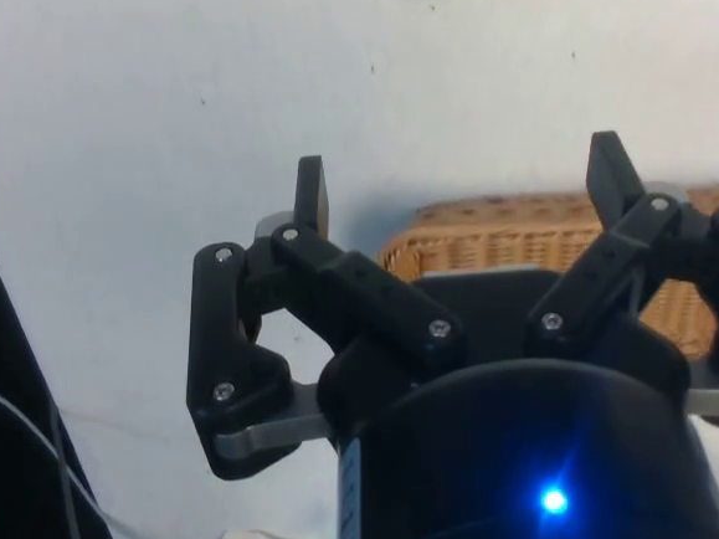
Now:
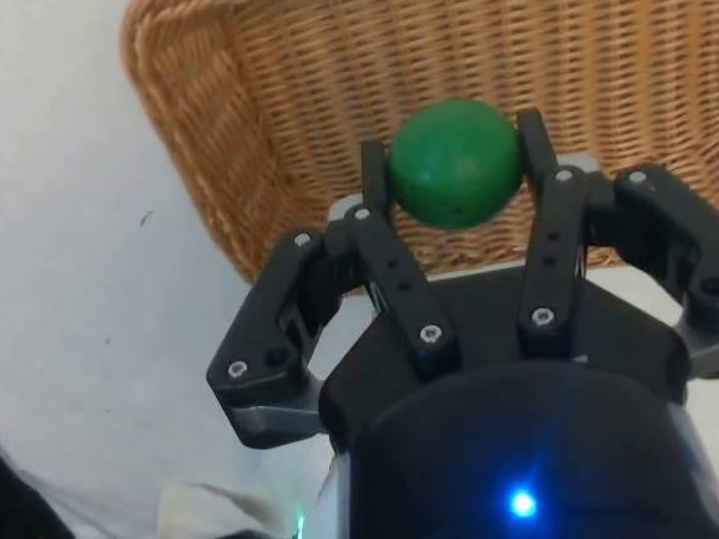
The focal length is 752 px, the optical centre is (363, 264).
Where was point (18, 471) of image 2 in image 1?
[99, 512]
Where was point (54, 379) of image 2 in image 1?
[171, 442]
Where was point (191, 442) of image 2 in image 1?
[266, 497]
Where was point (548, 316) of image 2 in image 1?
moved
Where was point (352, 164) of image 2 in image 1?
hidden
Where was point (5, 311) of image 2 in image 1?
[156, 389]
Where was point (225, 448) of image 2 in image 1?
[293, 504]
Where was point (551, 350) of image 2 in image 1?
on the gripper
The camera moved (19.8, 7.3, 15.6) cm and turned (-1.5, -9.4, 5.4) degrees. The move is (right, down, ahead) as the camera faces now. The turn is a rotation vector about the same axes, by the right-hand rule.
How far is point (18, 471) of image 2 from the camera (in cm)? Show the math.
Match in image 1: (99, 512)
Lens distortion: small
Without the rotation = (99, 512) rotated by (1.5, 9.4, -5.4) degrees = (255, 498)
Parallax in x = 255 - 18 = 237 px
Pixels from centre = 255 - 363 = -108 px
Depth = (focal length * move right - pixels from centre * move ahead) / parallax = (752 * 19.8 - (-108) * 15.6) / 237 = (14889.6 - (-1684.8)) / 237 = 16574.4 / 237 = 69.9 cm
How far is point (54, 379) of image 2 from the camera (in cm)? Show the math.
Match in image 1: (171, 442)
Lens distortion: small
Without the rotation = (171, 442) rotated by (1.5, 9.4, -5.4) degrees = (315, 428)
Parallax in x = 315 - 54 = 261 px
Pixels from centre = 315 - 363 = -48 px
Depth = (focal length * move right - pixels from centre * move ahead) / parallax = (752 * 19.8 - (-48) * 15.6) / 261 = (14889.6 - (-748.8)) / 261 = 15638.4 / 261 = 59.9 cm
